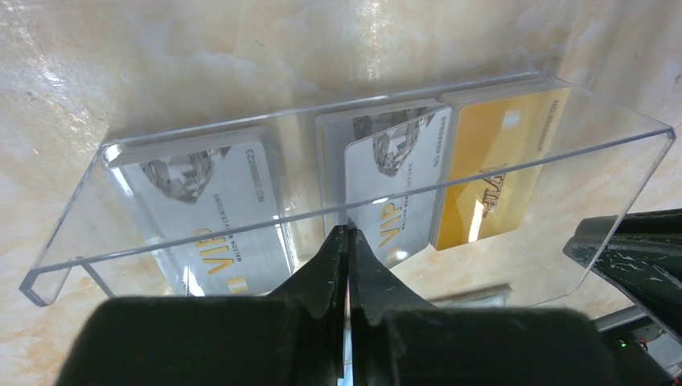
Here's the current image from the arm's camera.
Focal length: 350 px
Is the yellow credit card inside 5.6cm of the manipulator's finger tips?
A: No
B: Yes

A

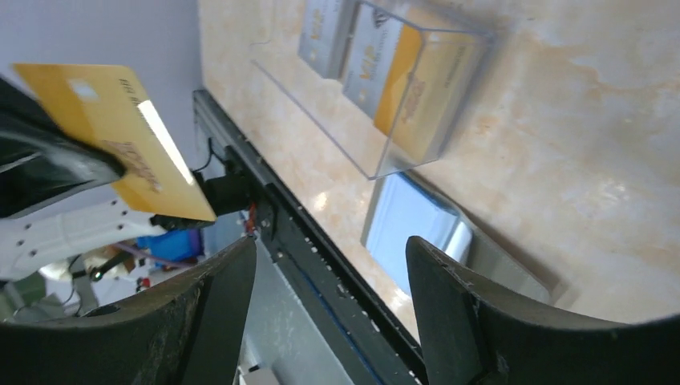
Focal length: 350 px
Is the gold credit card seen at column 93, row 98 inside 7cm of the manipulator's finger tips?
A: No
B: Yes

A

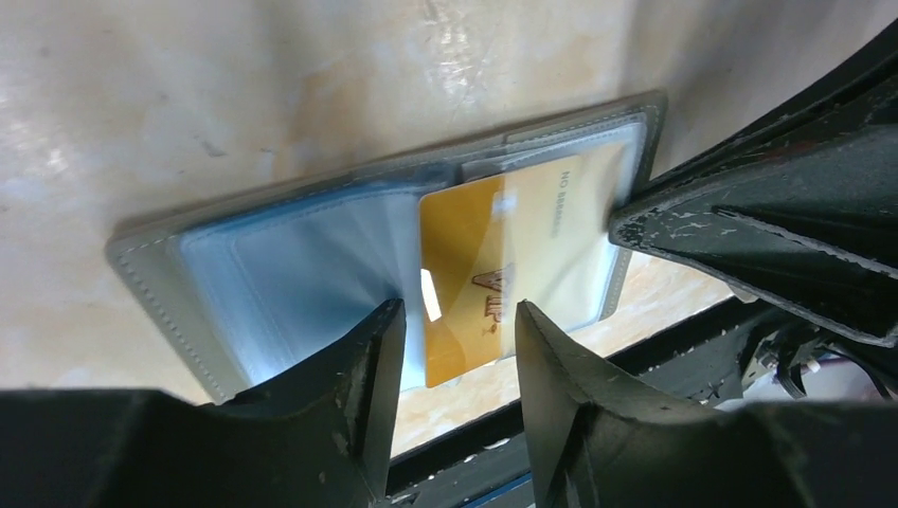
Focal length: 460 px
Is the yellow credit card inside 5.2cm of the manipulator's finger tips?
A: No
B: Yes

B

